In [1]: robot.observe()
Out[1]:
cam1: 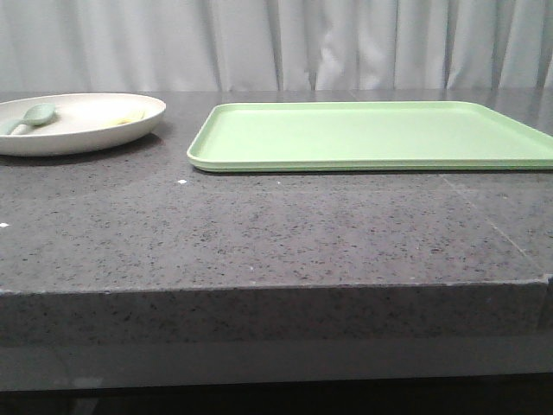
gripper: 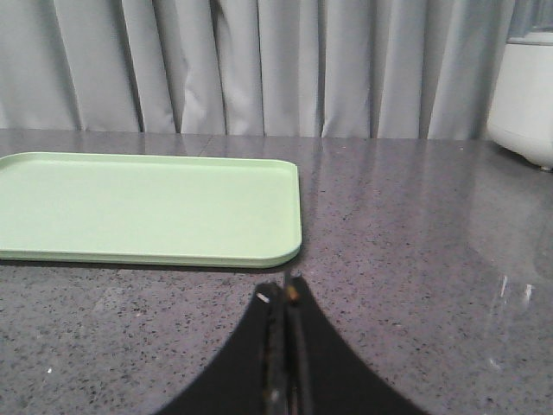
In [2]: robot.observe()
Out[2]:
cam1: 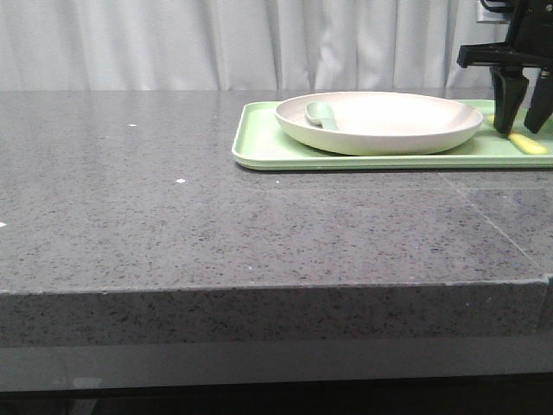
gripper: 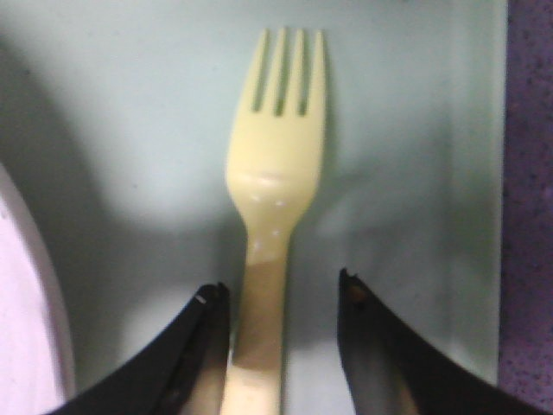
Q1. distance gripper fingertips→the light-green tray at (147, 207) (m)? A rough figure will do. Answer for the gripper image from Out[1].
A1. 0.34

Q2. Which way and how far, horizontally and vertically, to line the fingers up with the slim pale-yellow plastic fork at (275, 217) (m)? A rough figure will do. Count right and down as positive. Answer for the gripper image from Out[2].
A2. (0.00, -0.02)

